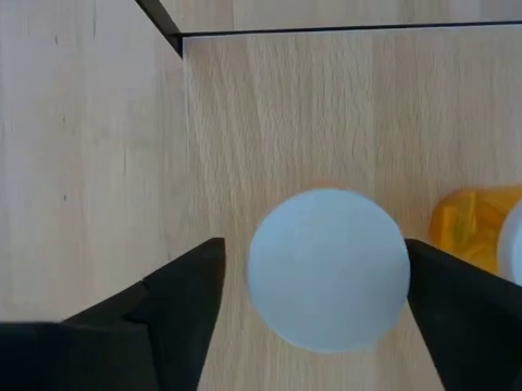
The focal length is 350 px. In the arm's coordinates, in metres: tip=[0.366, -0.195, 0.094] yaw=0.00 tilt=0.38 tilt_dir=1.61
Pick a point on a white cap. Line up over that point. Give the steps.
White cap: at (328, 269)
Where the gripper would land: (312, 260)
Offset right in the image ≈ 0.003 m
Offset up in the image ≈ 0.000 m
Image right, in the arm's axes = (cos(yaw), sin(yaw)) = (cos(0.00), sin(0.00)) = (1.000, 0.000)
Image up, in the arm's axes = (-sin(yaw), cos(yaw)) = (0.000, 1.000)
Move = offset right · image right + offset up · image up = 0.003 · (1.000, 0.000) + 0.000 · (0.000, 1.000) = (0.003, 0.000) m
New position = tip + move = (0.366, -0.195) + (0.003, 0.000) = (0.369, -0.195) m
Distance to move = √(0.003² + 0.000²) = 0.003 m
Lined up before moving (within 0.02 m)? 0.003 < 0.02, so yes
